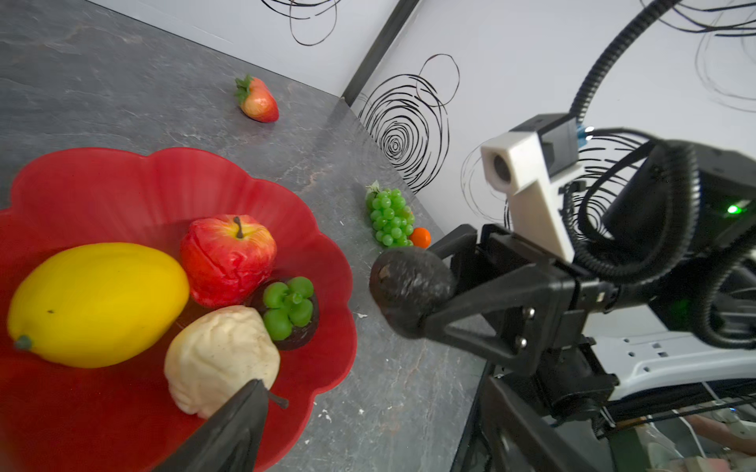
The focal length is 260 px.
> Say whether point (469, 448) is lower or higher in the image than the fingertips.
lower
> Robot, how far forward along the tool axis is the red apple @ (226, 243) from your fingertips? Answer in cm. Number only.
11.9
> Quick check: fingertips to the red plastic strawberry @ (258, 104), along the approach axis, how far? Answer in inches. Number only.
15.6
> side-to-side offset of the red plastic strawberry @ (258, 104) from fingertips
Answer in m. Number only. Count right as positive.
-0.176
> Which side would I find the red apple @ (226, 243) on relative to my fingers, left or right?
left
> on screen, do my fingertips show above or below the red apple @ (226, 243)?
below
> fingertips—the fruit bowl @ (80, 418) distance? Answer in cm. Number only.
16.0
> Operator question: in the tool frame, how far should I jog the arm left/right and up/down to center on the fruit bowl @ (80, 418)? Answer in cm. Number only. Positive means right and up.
[-15.1, -4.9]
